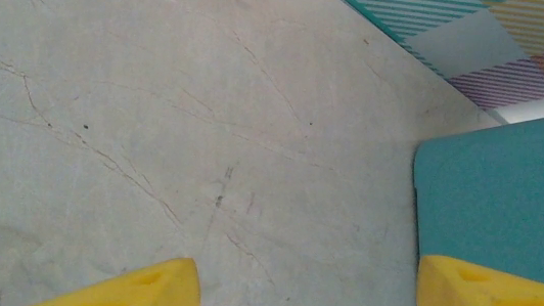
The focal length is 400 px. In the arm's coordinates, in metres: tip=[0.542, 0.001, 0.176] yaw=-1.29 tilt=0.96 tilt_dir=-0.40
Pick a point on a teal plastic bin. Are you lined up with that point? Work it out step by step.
Teal plastic bin: at (531, 199)
Spot straight below the gripper: (109, 248)
Error right in the image ≈ 0.243 m
Error up in the image ≈ 0.027 m
Image right, in the arm's axes = (cos(yaw), sin(yaw)) = (cos(-1.29), sin(-1.29)) = (0.277, -0.961)
Image up, in the arm's axes = (-sin(yaw), cos(yaw)) = (0.961, 0.277)
Move = error right × image right + error up × image up = 0.243 × (0.277, -0.961) + 0.027 × (0.961, 0.277) = (0.093, -0.226) m
Target = tip + move = (0.542, 0.001) + (0.093, -0.226) = (0.635, -0.225) m
Distance to move = √(0.093² + (-0.226)²) = 0.244 m
Lined up (within 0.02 m)? 0.244 ≥ 0.02, so no
